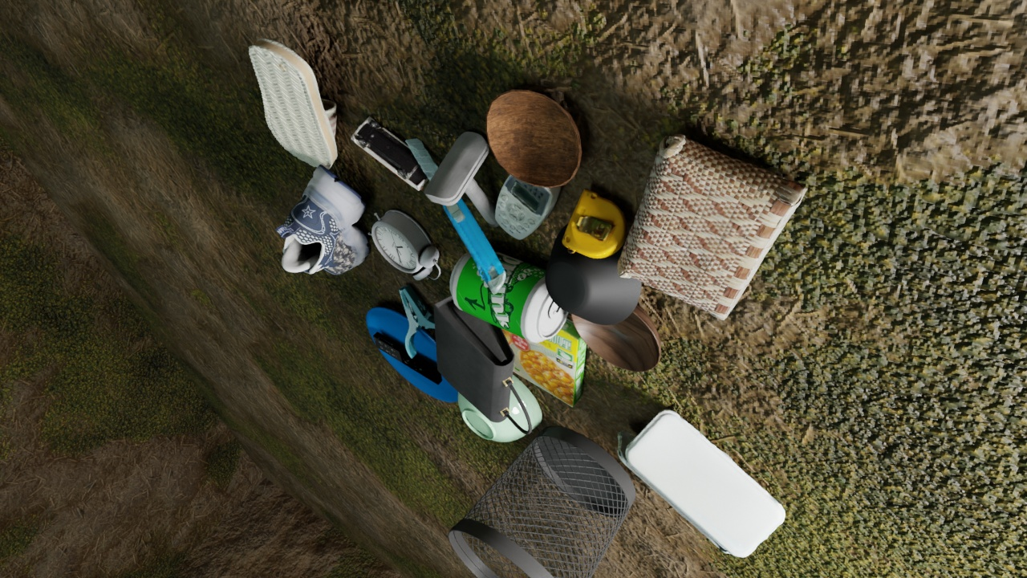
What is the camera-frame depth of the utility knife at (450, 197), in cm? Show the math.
Edge pixels: (407, 140), (498, 292)
Physical size parallel to the image plane: about 21.3 cm
Apparent size = sqrt((498 - 407)^2 + (292 - 140)^2) = 177 px
Focal length: about 740 px
Depth = focal length * physical size / apparent size = 740 * 21.3 / 177 = 89.1 cm
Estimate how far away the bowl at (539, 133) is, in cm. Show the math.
Edge pixels: (534, 91), (534, 185)
Physical size parallel to the image plane: about 9.5 cm
Apparent size = 185 - 91 = 94 px
Depth = focal length * physical size / apparent size = 740 * 9.5 / 94 = 74.8 cm
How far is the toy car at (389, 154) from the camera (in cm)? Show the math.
Edge pixels: (357, 127), (427, 181)
Physical size parallel to the image plane: about 11.1 cm
Apparent size = sqrt((427 - 357)^2 + (181 - 127)^2) = 88 px
Depth = focal length * physical size / apparent size = 740 * 11.1 / 88 = 93.3 cm
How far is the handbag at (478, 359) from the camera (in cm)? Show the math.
Edge pixels: (445, 299), (498, 421)
Physical size parallel to the image plane: about 19.1 cm
Apparent size = sqrt((498 - 445)^2 + (421 - 299)^2) = 133 px
Depth = focal length * physical size / apparent size = 740 * 19.1 / 133 = 106.3 cm
